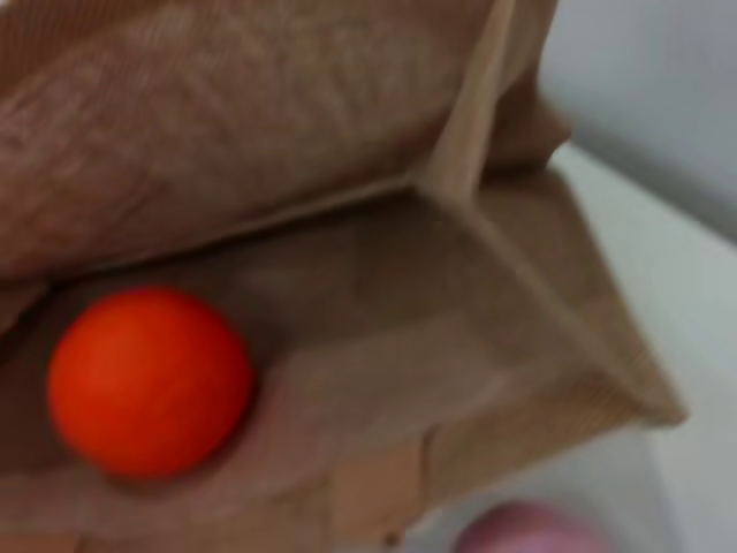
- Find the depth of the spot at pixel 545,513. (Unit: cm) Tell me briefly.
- Approximately 28.3 cm.
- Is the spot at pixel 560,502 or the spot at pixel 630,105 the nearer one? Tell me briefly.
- The spot at pixel 560,502, by the look of it.
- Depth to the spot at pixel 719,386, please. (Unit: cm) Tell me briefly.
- It's roughly 31.9 cm from the lens.
